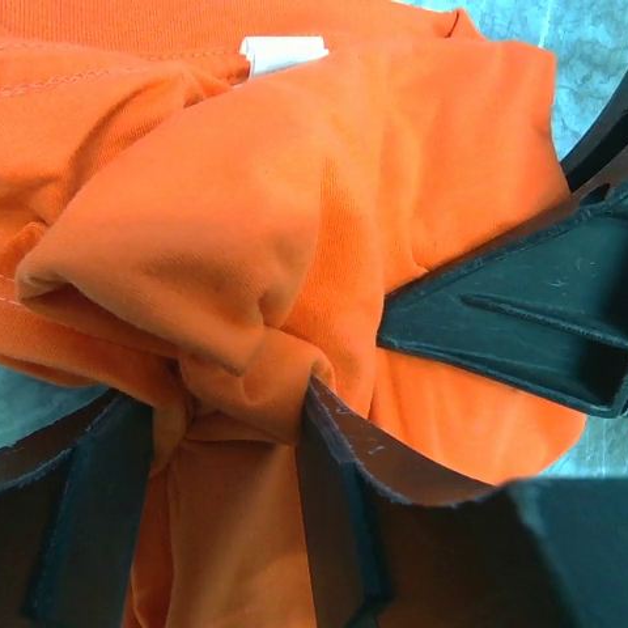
How far left or right should I steer the arm to line up with the white tag at pixel column 266, row 52? Use meters. Tell me briefly.
Looks like 0.012 m to the right.
What distance along the pointing axis separates the jaws from the white tag at pixel column 266, row 52? Use meters. Tell me briefly.
Approx. 0.083 m.
How far do I shift left or right to line up with the orange cloth at pixel column 170, row 234? Use meters. Tell me briefly.
Roughly 0.008 m to the left for the orange cloth at pixel column 170, row 234.
